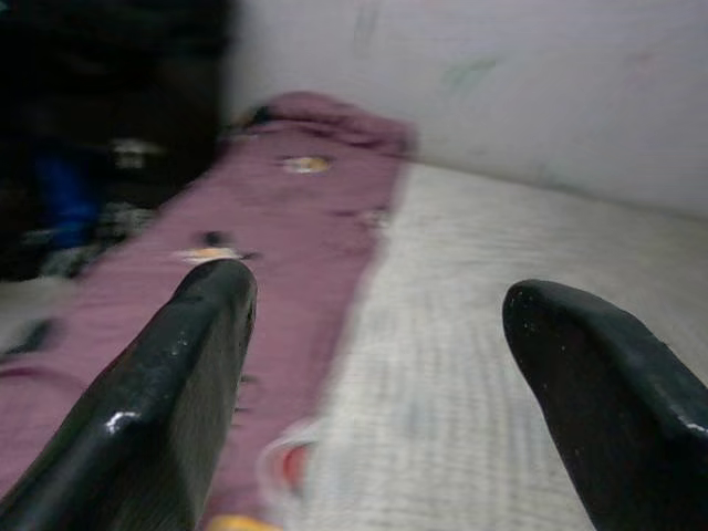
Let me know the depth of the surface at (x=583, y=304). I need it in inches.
Close to 3.1 in.

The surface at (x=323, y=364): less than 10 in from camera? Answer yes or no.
No

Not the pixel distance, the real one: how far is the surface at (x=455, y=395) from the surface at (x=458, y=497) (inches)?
~5.8 in

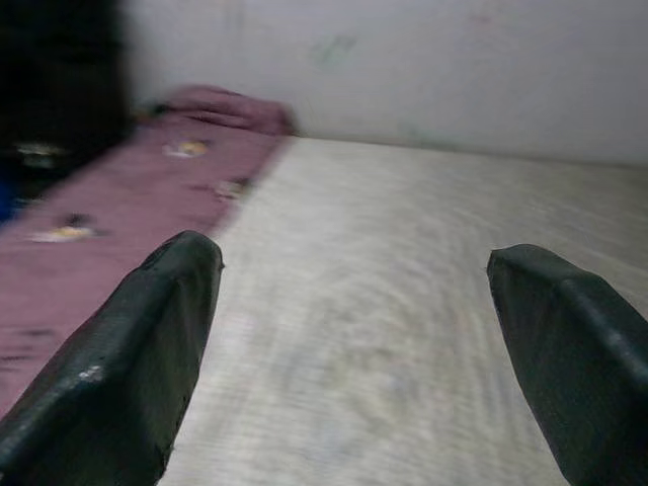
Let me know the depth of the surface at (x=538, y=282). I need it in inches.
Close to 3.2 in.

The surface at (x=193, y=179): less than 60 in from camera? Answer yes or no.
Yes

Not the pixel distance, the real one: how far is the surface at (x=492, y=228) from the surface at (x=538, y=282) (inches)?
~36.4 in

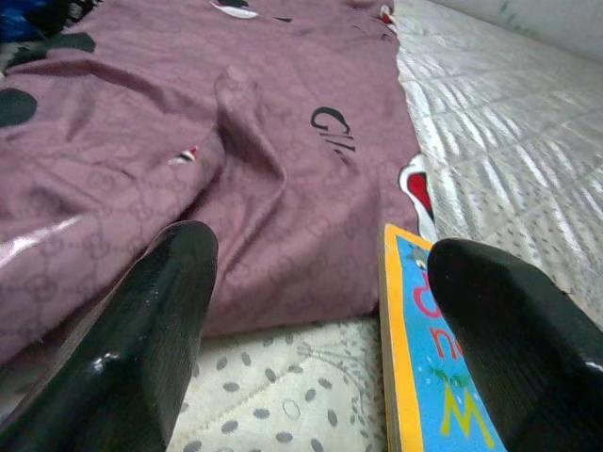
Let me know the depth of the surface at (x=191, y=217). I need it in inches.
Close to 7.6 in.

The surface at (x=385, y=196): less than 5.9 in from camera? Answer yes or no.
No

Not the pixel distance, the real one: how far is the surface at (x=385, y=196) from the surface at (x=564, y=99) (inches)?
~29.4 in

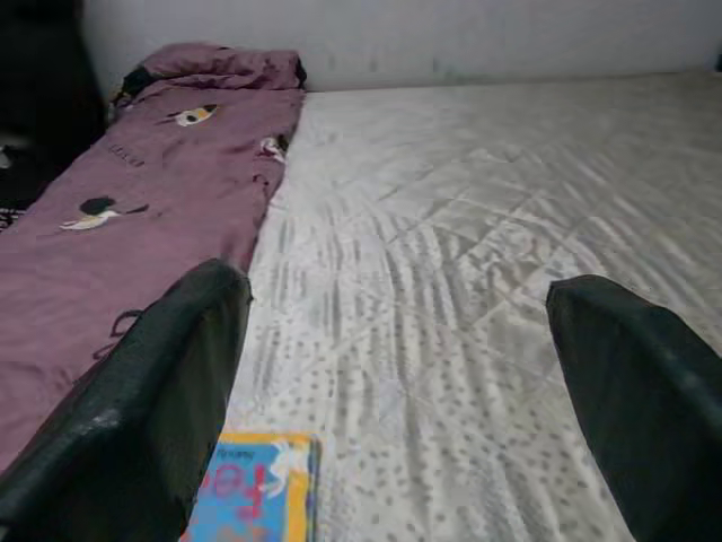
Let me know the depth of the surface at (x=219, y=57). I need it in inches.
Close to 48.6 in.

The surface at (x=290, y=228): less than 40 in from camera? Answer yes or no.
Yes

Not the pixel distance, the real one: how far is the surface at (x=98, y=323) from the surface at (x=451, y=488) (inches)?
~16.2 in

